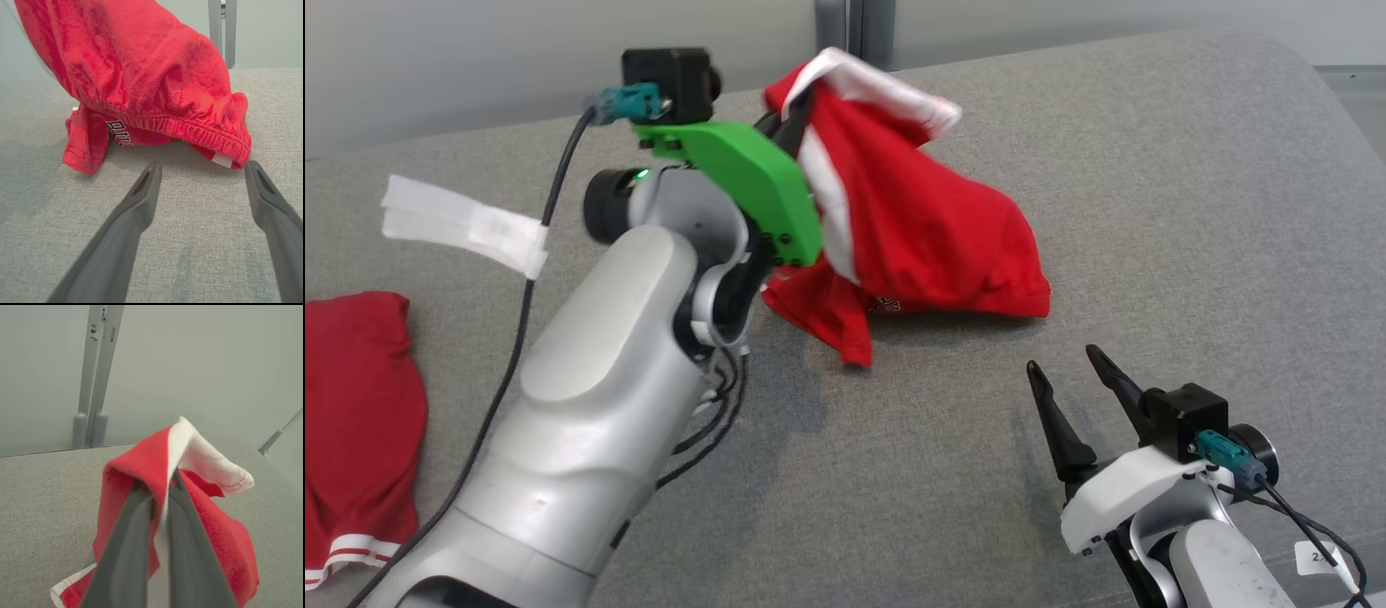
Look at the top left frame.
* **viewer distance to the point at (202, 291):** 14 centimetres
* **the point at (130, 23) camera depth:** 15 centimetres
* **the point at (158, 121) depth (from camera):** 17 centimetres
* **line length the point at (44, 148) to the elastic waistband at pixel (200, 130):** 21 centimetres
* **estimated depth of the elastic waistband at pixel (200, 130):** 16 centimetres
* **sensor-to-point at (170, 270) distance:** 15 centimetres
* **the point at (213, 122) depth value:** 16 centimetres
